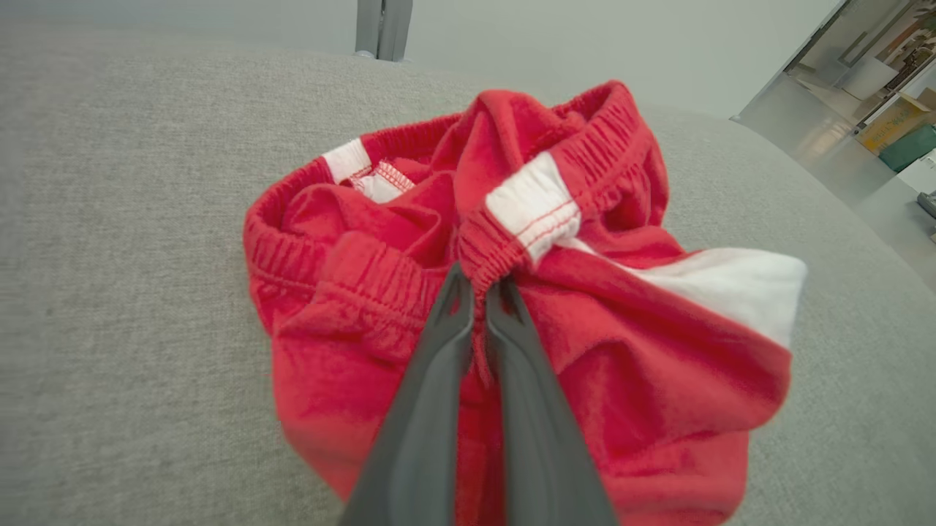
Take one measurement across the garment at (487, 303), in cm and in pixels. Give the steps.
Actual span: about 16.0 cm
Endpoints: (256, 306), (796, 301)
Span in the image = sqrt((796 - 256)^2 + (306 - 301)^2) = 540 px
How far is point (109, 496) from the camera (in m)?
0.085
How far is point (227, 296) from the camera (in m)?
0.124
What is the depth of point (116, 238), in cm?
12.4
